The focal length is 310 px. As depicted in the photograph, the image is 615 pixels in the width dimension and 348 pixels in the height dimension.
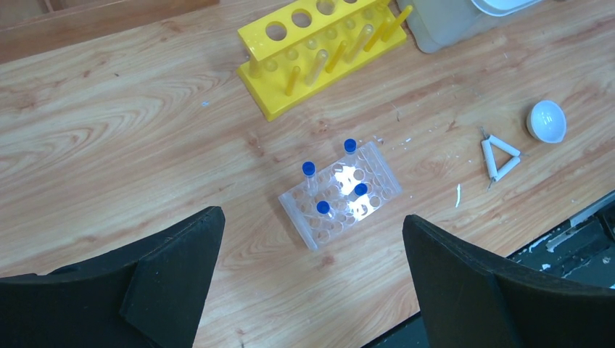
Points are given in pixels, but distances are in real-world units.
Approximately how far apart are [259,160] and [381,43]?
0.234 meters

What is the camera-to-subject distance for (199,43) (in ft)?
1.287

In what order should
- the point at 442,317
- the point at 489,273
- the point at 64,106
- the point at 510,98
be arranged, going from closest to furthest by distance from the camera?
the point at 489,273, the point at 442,317, the point at 64,106, the point at 510,98

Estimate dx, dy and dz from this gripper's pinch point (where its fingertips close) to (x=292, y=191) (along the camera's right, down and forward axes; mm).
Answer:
(-23, -2, 213)

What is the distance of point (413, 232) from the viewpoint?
0.431ft

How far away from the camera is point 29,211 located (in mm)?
333

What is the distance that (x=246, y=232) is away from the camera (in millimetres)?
377

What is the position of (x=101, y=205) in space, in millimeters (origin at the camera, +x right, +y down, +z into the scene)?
(-238, 32, 348)

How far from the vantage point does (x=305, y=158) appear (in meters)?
0.403

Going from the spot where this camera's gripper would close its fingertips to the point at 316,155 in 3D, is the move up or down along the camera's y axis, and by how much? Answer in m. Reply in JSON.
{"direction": "up", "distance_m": 0.047}

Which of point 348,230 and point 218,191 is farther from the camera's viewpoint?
point 348,230

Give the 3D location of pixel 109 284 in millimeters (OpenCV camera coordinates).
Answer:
(-45, 24, 68)

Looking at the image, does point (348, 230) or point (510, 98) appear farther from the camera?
point (510, 98)

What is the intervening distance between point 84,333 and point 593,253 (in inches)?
25.00

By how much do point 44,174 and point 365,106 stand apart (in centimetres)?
38.8

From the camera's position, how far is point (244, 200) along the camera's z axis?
15.00 inches

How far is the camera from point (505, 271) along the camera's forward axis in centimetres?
7.9

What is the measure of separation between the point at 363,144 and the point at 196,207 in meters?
0.227

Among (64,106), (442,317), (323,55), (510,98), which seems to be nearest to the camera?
(442,317)

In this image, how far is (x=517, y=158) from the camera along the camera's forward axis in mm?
459

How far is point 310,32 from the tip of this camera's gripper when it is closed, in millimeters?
246

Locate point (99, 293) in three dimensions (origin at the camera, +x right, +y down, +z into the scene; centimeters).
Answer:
(-4.5, 2.5, 6.5)

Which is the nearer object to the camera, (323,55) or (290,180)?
(323,55)

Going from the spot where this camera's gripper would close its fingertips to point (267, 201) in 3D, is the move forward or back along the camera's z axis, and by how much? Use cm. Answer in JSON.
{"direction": "forward", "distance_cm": 23.7}

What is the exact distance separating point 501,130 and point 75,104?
569mm

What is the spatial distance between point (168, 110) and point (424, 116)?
0.341m

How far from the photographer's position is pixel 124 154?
35.9cm
